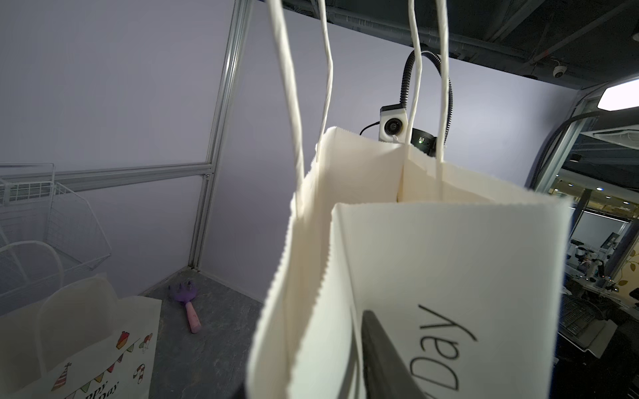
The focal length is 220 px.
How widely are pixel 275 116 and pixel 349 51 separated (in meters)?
0.308

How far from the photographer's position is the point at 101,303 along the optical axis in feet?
1.255

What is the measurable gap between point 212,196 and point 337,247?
895mm

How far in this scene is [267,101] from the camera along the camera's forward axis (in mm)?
771

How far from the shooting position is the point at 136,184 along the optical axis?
601 millimetres

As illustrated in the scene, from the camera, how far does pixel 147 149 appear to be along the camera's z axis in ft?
1.958

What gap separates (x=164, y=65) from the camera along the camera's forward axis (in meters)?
0.568

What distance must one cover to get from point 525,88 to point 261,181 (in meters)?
0.841

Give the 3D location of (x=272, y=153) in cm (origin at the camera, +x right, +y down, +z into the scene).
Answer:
(-17.5, -14.2, 79.2)

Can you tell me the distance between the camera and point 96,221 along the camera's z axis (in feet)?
1.710

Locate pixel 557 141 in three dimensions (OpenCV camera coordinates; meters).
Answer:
(0.636, -0.140, 0.605)

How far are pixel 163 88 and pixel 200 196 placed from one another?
38.0 cm

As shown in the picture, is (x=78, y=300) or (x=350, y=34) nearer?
(x=78, y=300)

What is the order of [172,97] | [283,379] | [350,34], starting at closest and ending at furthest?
[283,379], [172,97], [350,34]

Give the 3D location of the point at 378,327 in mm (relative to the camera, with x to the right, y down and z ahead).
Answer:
(21, 45, 82)

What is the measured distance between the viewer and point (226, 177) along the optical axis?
2.774 feet

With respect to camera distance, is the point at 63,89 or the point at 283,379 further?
the point at 63,89

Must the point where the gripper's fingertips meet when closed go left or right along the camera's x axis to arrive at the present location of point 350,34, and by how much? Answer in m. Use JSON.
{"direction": "right", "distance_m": 0.087}

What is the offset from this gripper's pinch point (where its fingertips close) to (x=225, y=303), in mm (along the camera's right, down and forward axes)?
(-340, 299, 687)

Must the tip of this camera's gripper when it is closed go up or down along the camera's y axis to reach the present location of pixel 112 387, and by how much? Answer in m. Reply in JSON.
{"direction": "down", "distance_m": 0.227}

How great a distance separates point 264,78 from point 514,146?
797 mm

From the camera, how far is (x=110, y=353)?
1.080 feet

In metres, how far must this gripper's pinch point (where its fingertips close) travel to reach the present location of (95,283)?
0.502

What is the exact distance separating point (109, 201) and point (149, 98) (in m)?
0.256

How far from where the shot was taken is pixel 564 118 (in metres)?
0.609

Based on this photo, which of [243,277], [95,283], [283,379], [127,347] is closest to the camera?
[283,379]

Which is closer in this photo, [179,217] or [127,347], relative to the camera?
[127,347]
